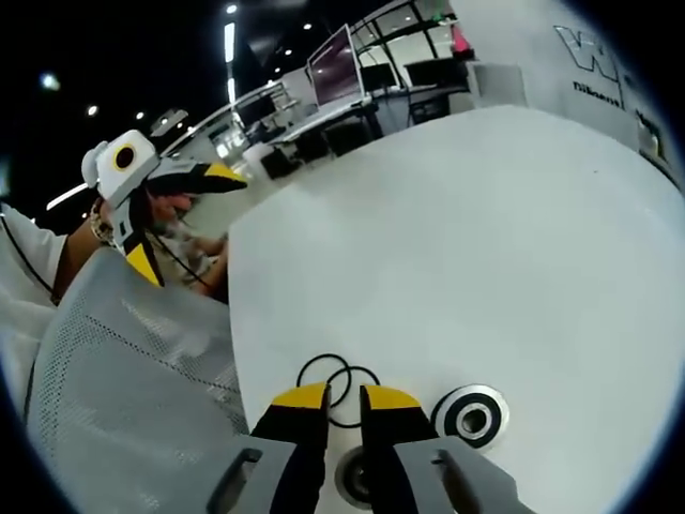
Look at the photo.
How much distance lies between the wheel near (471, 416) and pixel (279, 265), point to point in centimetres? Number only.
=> 24.8
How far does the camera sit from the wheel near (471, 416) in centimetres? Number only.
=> 8.6
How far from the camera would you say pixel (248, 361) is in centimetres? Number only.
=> 18.4
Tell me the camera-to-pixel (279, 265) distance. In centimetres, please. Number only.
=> 27.0
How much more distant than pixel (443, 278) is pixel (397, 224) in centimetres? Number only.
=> 6.8
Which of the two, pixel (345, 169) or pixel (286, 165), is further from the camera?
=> pixel (286, 165)
